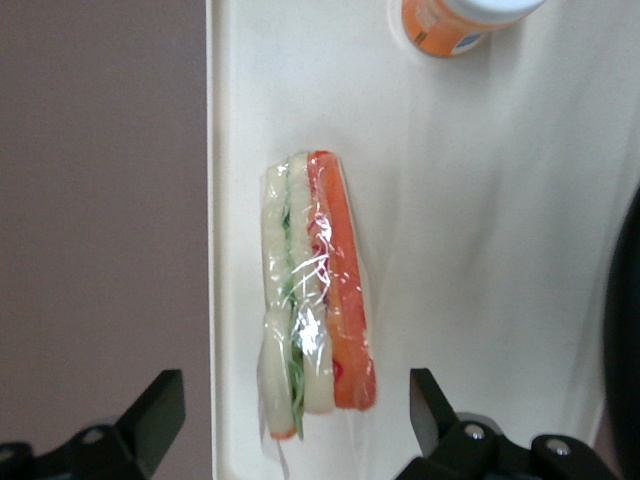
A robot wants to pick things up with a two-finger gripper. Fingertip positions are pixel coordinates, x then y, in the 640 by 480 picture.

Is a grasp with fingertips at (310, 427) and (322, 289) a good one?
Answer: No

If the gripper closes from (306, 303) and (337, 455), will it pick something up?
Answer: No

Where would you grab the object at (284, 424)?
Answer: [[239, 364], [392, 345]]

